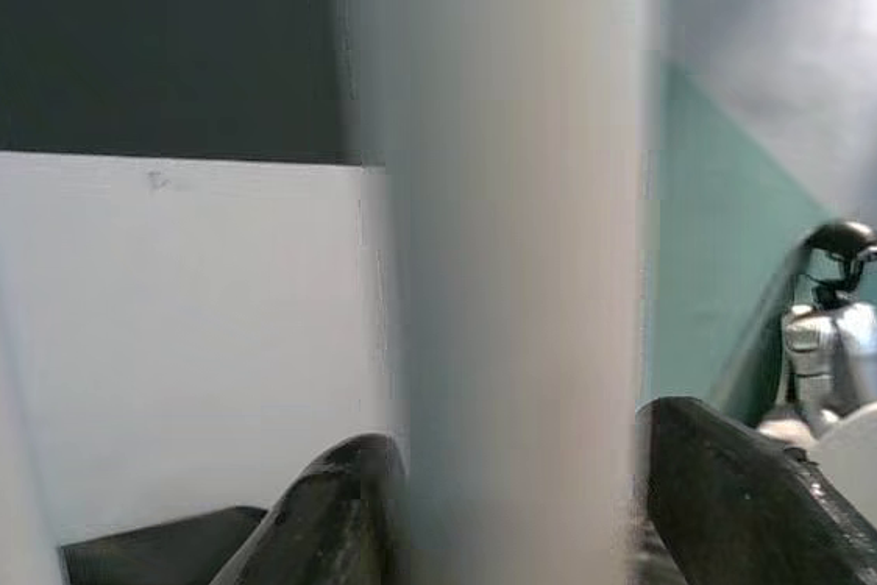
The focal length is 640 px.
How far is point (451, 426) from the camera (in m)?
0.073
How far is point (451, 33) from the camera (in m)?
0.062
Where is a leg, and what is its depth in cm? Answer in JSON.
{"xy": [515, 389], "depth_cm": 7.0}
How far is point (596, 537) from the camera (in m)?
0.079
